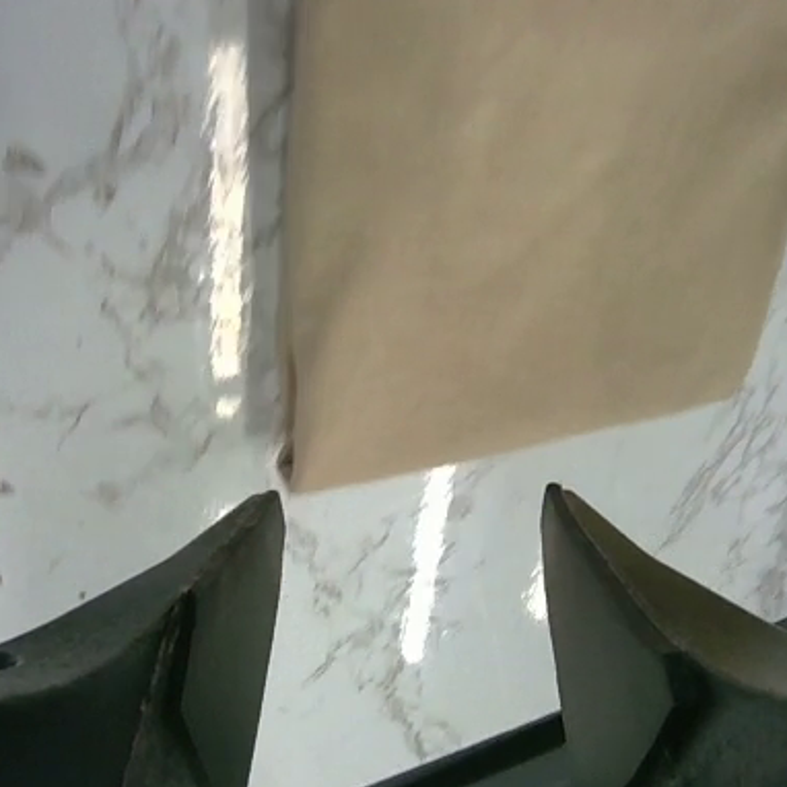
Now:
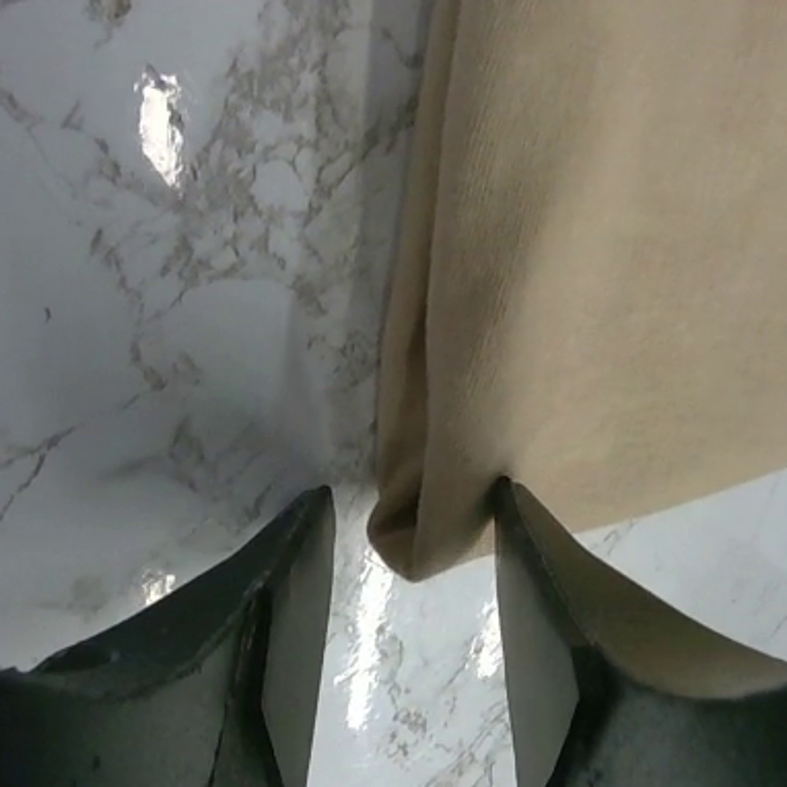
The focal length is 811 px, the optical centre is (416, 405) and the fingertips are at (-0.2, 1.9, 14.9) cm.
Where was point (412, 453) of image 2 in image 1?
[299, 417]
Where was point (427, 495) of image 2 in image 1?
[298, 445]
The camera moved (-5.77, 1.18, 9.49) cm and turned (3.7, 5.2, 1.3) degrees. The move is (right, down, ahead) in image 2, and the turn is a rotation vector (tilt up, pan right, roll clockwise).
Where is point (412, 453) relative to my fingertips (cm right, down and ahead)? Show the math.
Match in image 1: (299, 417)
Lens distortion: small
Corrected for the turn = (299, 417) rotated by (-3.7, -5.2, -1.3) degrees = (223, 474)
Disparity in x = 223 − 412 = -189 px
Pixels from centre = 223 − 416 = -193 px
Depth = (focal length × move right − pixels from centre × move ahead) / disparity = (811 × (-5.77) − (-193) × 9.49) / (-189) = (-4679.47 − (-1831.57)) / (-189) = -2847.9 / (-189) = 15.1 cm
Right of the camera = (x − centre x) × depth / focal length = (412 − 416) × 15.1 / 811 = -0.1 cm
Down from the camera = (y − centre y) × depth / focal length = (453 − 405) × 15.1 / 811 = 0.9 cm
Offset = (right, down, depth) − fingertips = (-0.1, 0.9, 15.1) − (-0.2, 1.9, 14.9) = (0.1, -1.0, 0.2) cm
Between the fingers? maybe
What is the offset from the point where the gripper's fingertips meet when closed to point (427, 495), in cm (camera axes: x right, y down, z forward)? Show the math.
Match in image 1: (298, 445)
Lens distortion: small
Corrected for the turn = (298, 445) rotated by (-3.7, -5.2, -1.3) degrees = (222, 503)
Disparity in x = 222 − 427 = -205 px
Pixels from centre = 222 − 416 = -194 px
Depth = (focal length × move right − pixels from centre × move ahead) / disparity = (811 × (-5.77) − (-194) × 9.49) / (-205) = (-4679.47 − (-1841.06)) / (-205) = -2838.41 / (-205) = 13.8 cm
Right of the camera = (x − centre x) × depth / focal length = (427 − 416) × 13.8 / 811 = 0.2 cm
Down from the camera = (y − centre y) × depth / focal length = (495 − 405) × 13.8 / 811 = 1.5 cm
Offset = (right, down, depth) − fingertips = (0.2, 1.5, 13.8) − (-0.2, 1.9, 14.9) = (0.4, -0.4, -1.1) cm
Between the fingers? yes
